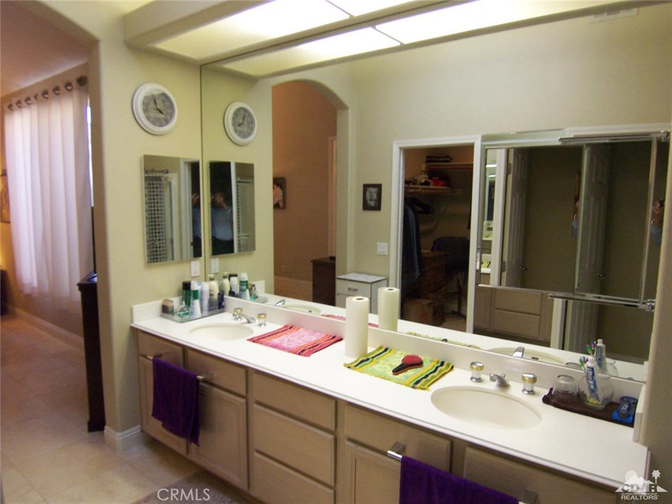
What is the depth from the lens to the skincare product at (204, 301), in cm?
297.2
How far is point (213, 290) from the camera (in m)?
2.999
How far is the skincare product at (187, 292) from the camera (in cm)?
296.6
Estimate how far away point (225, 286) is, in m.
3.092
